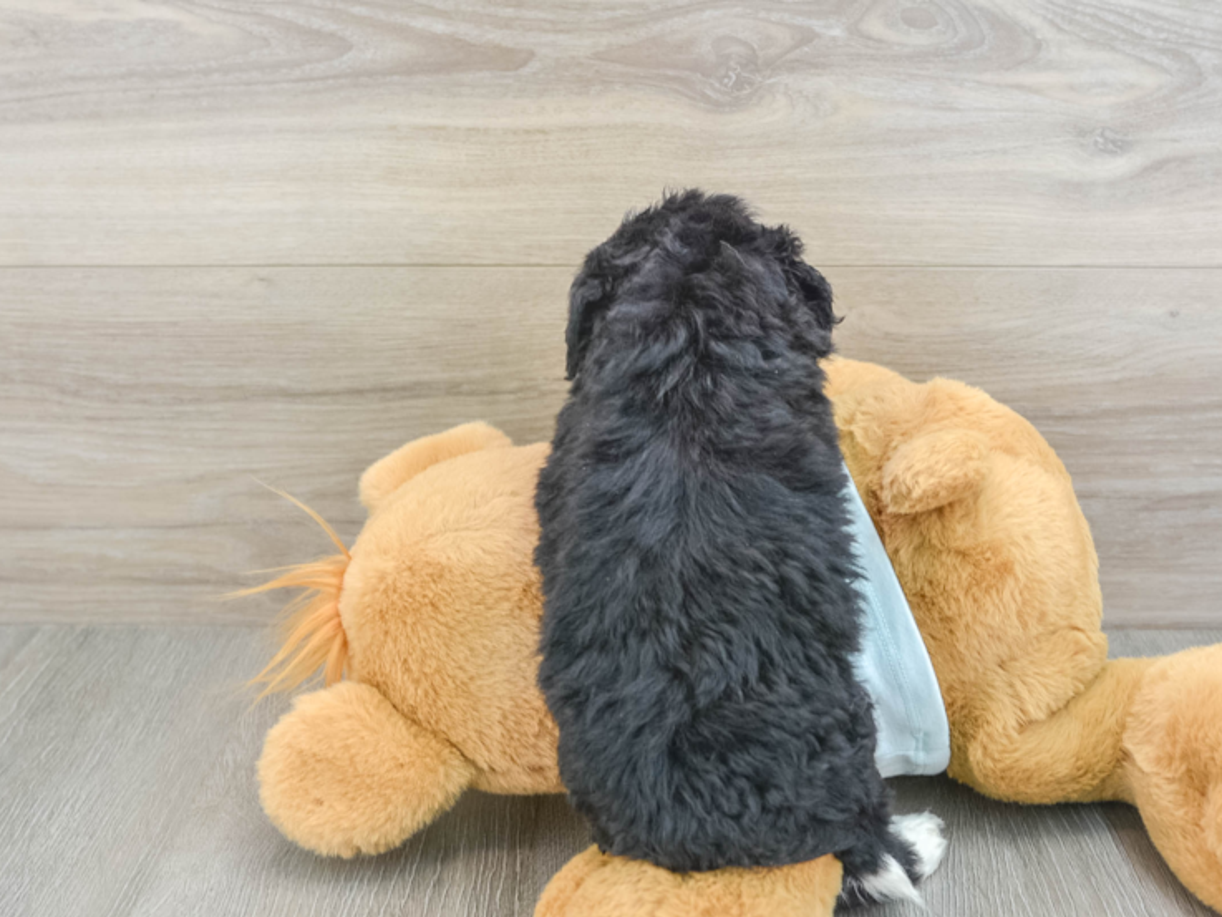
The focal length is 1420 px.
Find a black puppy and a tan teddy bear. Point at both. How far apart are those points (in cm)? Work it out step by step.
Black puppy: at (710, 564), depth ≈ 56.9 cm
Tan teddy bear: at (979, 632), depth ≈ 64.9 cm
Offset in the image plane ≈ 12.5 cm
Depth offset = 64.9 - 56.9 = 8.0 cm
Straight-line distance = sqrt(offset in the image plane^2 + depth offset^2) = sqrt(12.5^2 + 8.0^2) = 14.8 cm
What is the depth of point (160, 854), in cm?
68.4
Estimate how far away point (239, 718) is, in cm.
79.7
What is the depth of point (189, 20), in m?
0.765
